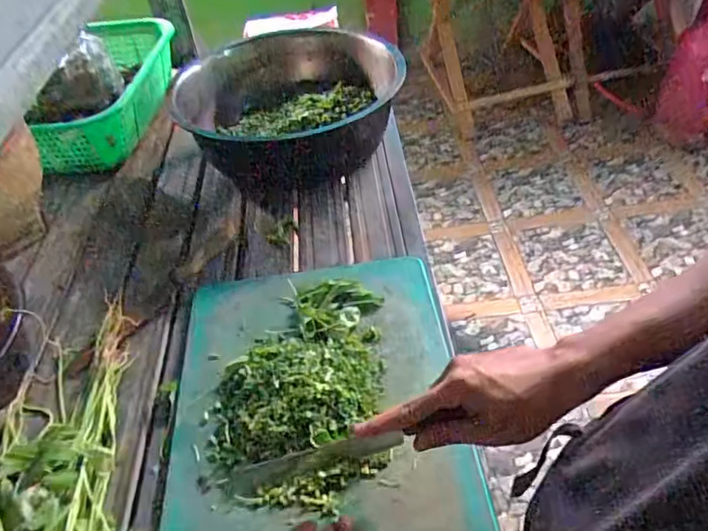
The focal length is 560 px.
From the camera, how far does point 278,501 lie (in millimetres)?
507

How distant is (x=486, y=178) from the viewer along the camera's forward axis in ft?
8.258

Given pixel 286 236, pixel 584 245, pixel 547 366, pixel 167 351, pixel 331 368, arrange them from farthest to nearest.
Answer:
pixel 584 245 > pixel 286 236 > pixel 167 351 > pixel 331 368 > pixel 547 366

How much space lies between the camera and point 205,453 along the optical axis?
1.810 ft

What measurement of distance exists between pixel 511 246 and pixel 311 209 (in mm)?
1465

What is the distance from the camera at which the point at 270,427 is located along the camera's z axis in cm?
53.7

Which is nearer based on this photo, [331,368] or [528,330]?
[331,368]

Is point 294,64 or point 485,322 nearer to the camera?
point 294,64

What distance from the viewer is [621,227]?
223.6cm

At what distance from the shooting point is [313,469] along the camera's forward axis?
1.702 ft

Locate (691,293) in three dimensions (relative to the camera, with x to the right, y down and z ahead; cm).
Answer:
(25.4, 2.1, 42.0)

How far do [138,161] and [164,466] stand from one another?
60.6cm

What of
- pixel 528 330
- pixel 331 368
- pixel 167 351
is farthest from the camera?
pixel 528 330

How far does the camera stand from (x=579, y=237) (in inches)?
86.47

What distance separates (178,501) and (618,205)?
2323 millimetres

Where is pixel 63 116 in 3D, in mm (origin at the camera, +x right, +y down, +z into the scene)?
(-532, -273, 1020)

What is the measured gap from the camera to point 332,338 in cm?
62.9

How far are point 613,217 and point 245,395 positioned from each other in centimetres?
210.3

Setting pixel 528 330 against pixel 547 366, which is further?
pixel 528 330

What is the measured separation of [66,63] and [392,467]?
846mm

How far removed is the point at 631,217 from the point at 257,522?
87.04 inches

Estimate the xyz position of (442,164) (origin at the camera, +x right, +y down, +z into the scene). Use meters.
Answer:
(0.418, -0.477, 2.632)

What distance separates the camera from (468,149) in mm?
2725
